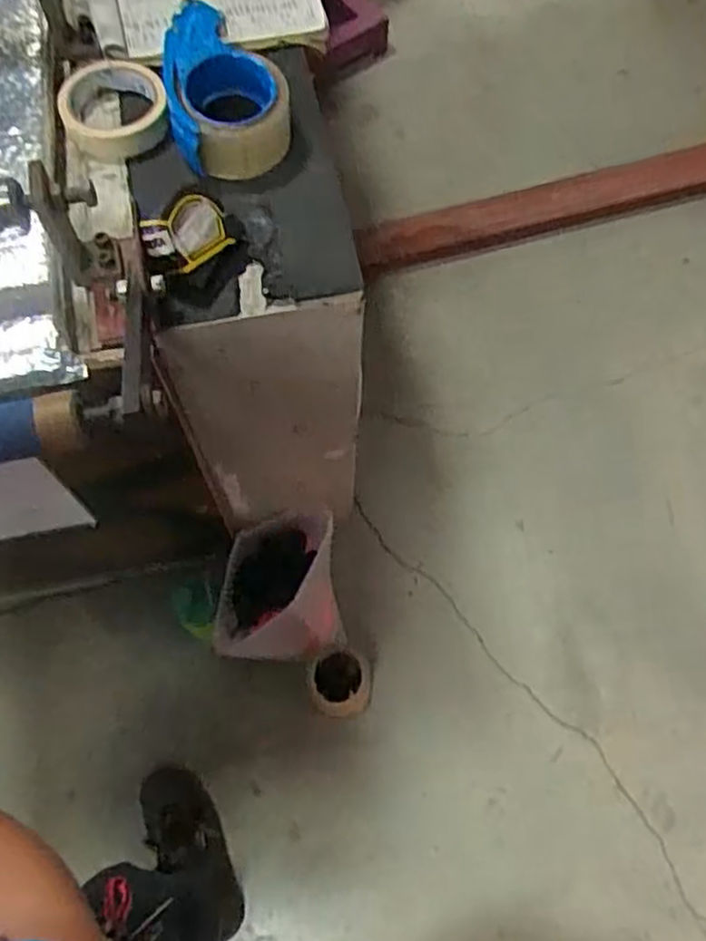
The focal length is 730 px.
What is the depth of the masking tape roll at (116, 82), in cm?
67.3
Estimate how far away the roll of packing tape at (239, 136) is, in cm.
64.3
